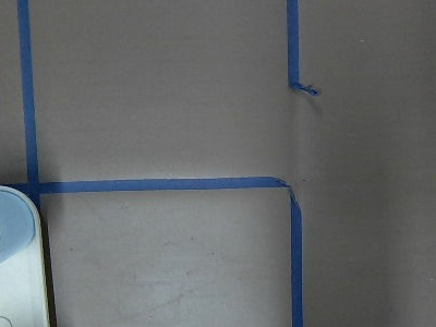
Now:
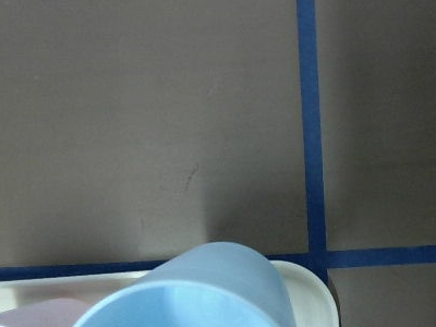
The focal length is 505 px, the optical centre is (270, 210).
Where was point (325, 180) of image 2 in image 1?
[37, 138]
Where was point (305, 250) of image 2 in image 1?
[26, 181]
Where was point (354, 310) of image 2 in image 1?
[56, 220]
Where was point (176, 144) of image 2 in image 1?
out of view
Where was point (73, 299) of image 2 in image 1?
out of view
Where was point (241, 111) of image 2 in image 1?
out of view
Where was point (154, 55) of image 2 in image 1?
out of view
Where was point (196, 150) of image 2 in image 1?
out of view
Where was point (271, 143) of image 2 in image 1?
[4, 114]
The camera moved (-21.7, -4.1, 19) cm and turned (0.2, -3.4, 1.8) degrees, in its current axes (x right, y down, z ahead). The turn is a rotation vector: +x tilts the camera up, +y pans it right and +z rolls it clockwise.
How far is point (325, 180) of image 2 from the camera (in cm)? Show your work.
In image 1: (37, 138)
Lens distortion: small
With the camera's turn undone = (37, 138) rotated by (-0.2, 3.4, -1.8) degrees = (70, 148)
Shift in x = 70 − 325 = -255 px
Pixels from centre = 70 − 270 = -200 px
Depth = (focal length × move right − pixels from centre × move ahead) / shift = (505 × (-21.7) − (-200) × 19) / (-255) = (-10958.5 − (-3800)) / (-255) = -7158.5 / (-255) = 28.1 cm
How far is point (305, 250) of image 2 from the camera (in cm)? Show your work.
In image 1: (26, 181)
Lens distortion: small
With the camera's turn undone = (26, 181) rotated by (-0.2, 3.4, -1.8) degrees = (61, 191)
Shift in x = 61 − 305 = -244 px
Pixels from centre = 61 − 270 = -209 px
Depth = (focal length × move right − pixels from centre × move ahead) / shift = (505 × (-21.7) − (-209) × 19) / (-244) = (-10958.5 − (-3971)) / (-244) = -6987.5 / (-244) = 28.6 cm
